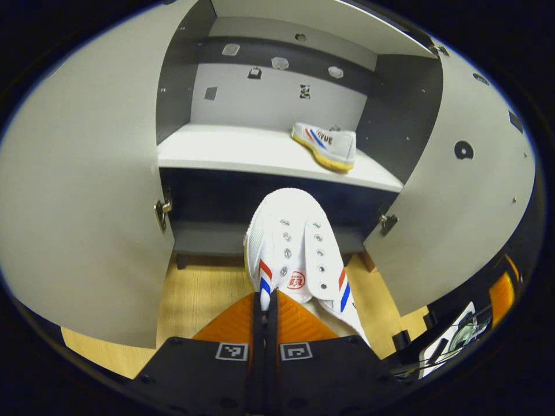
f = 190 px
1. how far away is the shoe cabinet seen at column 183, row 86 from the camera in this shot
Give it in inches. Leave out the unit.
11.5
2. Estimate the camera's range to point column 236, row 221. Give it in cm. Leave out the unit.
42.2
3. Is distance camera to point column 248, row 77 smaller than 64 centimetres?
yes
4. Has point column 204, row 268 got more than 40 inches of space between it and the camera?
no
